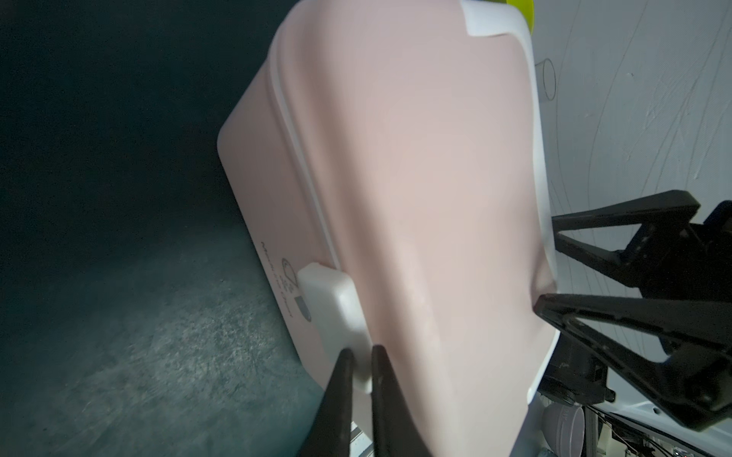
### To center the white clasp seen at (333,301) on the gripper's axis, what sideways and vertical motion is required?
1.1 cm to the left, then 2.3 cm up

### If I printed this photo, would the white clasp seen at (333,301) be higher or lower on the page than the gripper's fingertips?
higher

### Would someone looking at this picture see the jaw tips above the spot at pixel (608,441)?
yes

